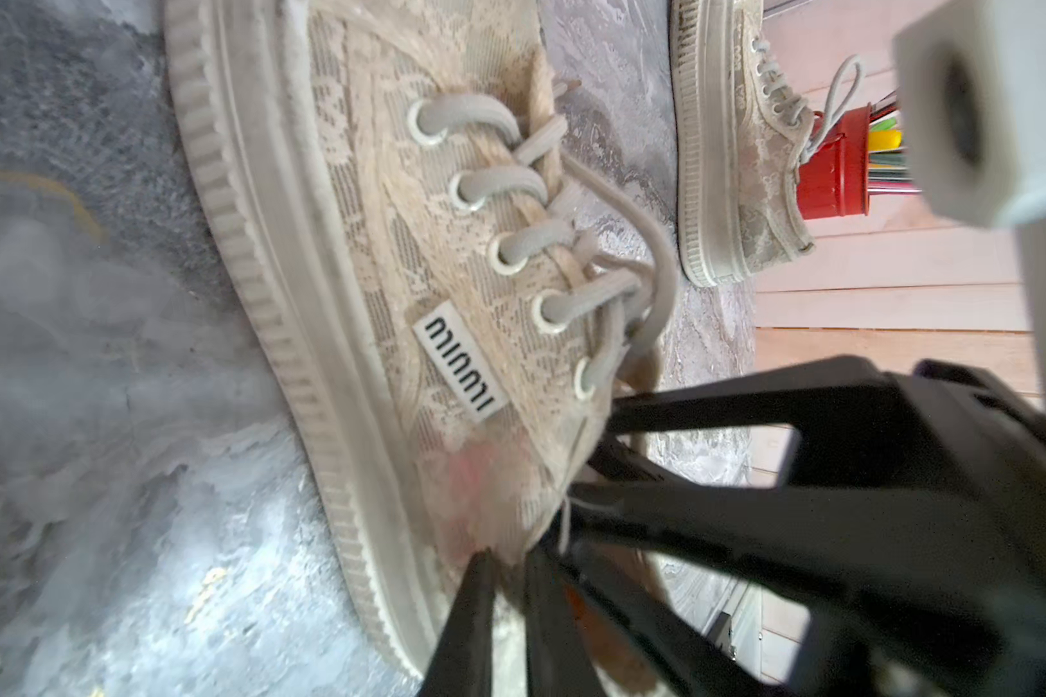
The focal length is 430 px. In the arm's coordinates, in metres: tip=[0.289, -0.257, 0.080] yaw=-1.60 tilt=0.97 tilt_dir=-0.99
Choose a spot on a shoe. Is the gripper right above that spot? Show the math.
Shoe: pixel (746, 123)
Going straight down, the gripper lands at: (354, 495)
Gap right in the picture: about 0.267 m
Gap up in the picture: about 0.186 m
Picture right, in the arm's axes = (cos(yaw), sin(yaw)) = (cos(-1.60), sin(-1.60)) = (-0.029, -1.000)
Picture up, in the arm's axes = (-sin(yaw), cos(yaw)) = (1.000, -0.029)
Move = gap right * picture right + gap up * picture up = 0.267 * (-0.029, -1.000) + 0.186 * (1.000, -0.029) = (0.178, -0.272) m
Target = tip + move = (0.289, -0.257) + (0.178, -0.272) = (0.467, -0.529) m
Distance to move = sqrt(0.178^2 + (-0.272)^2) = 0.325 m
Lined up (within 0.02 m)? 0.325 >= 0.02, so no
